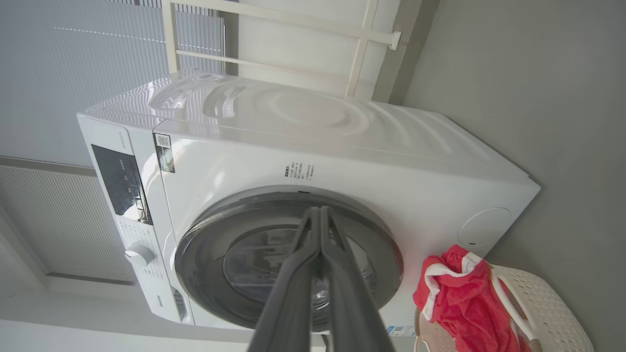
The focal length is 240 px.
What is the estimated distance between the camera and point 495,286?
1.261ft

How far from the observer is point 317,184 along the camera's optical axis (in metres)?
0.410

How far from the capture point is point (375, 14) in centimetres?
109.3

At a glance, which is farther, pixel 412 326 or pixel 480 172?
pixel 412 326

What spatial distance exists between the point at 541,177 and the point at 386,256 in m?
0.381

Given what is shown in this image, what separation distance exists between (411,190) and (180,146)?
392 millimetres

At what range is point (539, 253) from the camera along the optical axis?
46.8 centimetres

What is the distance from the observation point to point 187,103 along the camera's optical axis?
0.489 meters

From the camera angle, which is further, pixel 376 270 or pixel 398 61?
pixel 398 61

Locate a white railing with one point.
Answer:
[362, 34]

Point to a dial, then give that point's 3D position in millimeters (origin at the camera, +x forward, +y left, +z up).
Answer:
[139, 254], at (511, 372, -127)

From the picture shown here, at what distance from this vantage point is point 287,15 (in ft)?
3.518

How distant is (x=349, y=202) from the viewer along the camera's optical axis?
0.418 metres

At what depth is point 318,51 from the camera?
117.1 cm

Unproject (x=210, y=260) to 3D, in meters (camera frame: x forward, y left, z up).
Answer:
(0.474, 0.201, -0.128)

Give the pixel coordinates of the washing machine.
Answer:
(318, 147)

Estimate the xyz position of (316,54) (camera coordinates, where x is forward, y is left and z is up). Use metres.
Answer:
(1.178, -0.025, 0.704)

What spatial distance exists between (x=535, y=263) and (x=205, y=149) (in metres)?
0.674

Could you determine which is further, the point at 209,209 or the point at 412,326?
the point at 412,326

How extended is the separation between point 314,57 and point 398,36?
410 millimetres
